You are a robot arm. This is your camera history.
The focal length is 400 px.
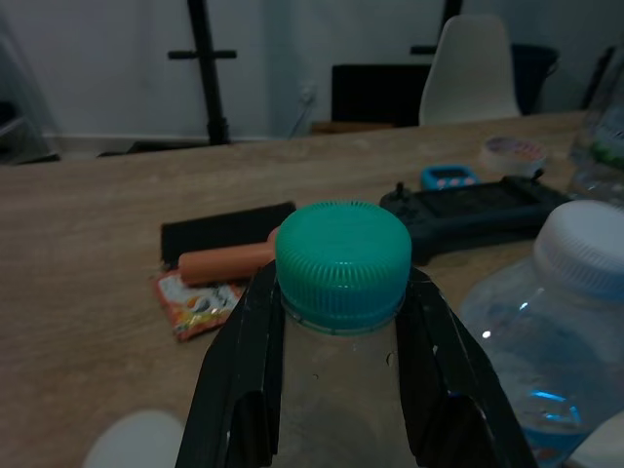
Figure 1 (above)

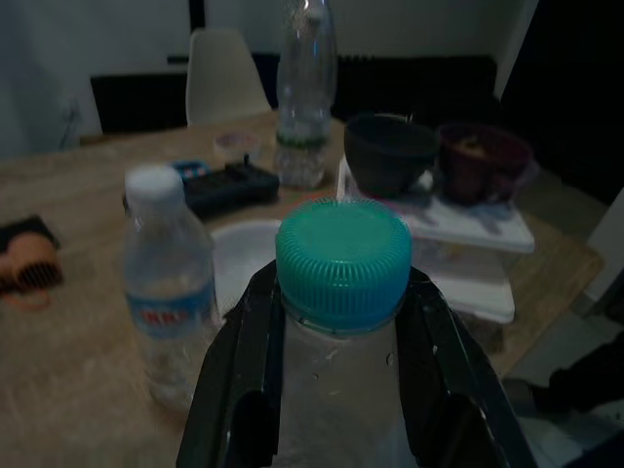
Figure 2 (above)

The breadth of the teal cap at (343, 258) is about 0.026m.
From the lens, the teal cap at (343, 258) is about 0.074m away.
